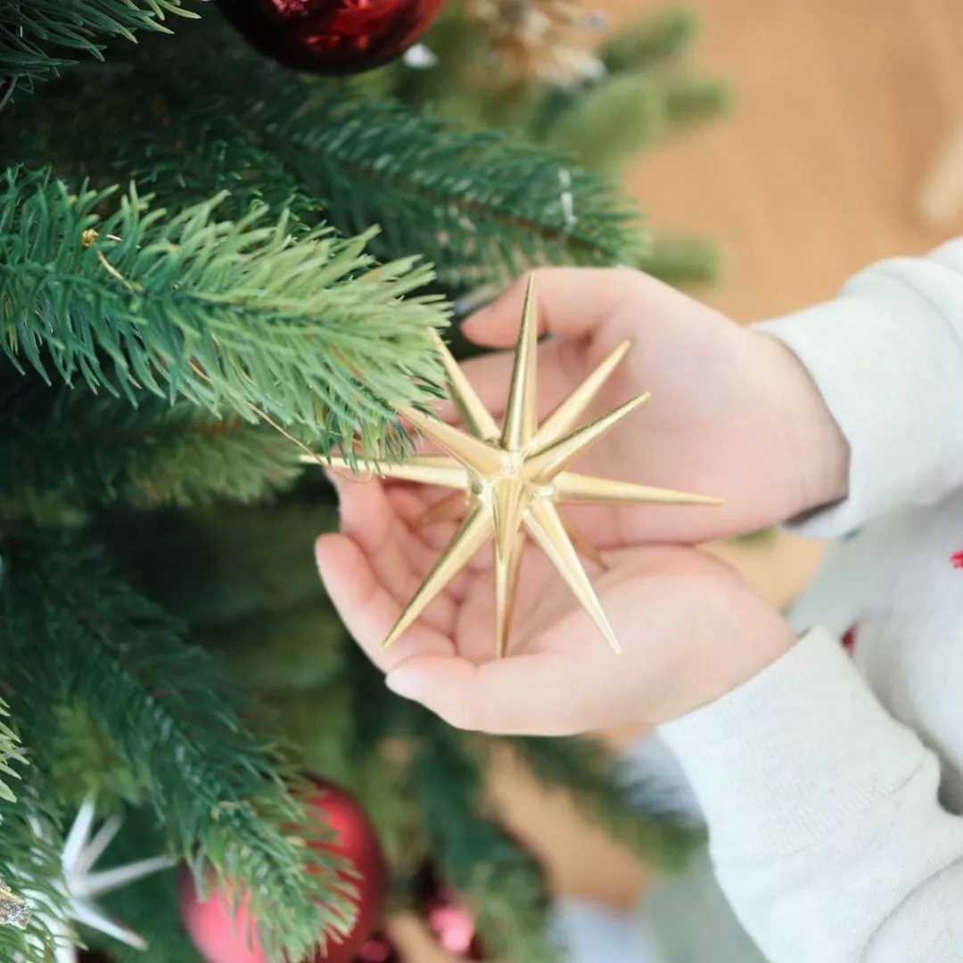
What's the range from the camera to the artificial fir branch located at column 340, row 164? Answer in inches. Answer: about 15.5 inches
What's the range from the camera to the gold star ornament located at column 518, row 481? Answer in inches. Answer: about 14.8 inches
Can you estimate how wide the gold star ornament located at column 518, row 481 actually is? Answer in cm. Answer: about 11.0 centimeters
